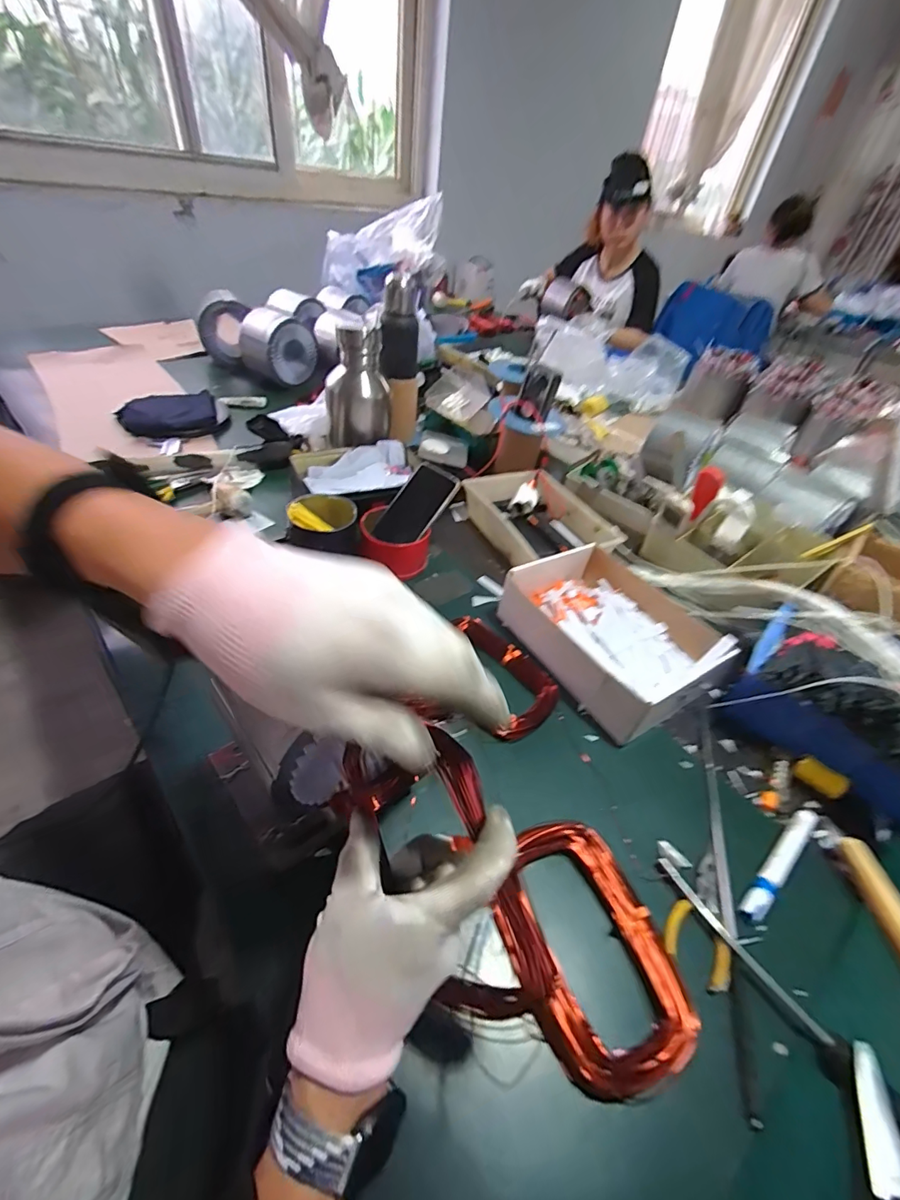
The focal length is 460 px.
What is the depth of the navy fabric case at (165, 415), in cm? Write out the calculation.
Edge pixels: (117, 422), (229, 410)
Actual size ≈ 23.5 cm
Size in the image = sqrt((229 - 117)^2 + (422 - 410)^2) = 113 px
Depth = focal length * actual size / size in the image = 460 * 23.5 / 113 = 95.7 cm
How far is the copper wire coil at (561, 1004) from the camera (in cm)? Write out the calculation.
Edge pixels: (527, 829), (650, 1089)
Actual size ≈ 23.3 cm
Size in the image = sqrt((650 - 527)^2 + (1089 - 829)^2) = 288 px
Depth = focal length * actual size / size in the image = 460 * 23.3 / 288 = 37.2 cm
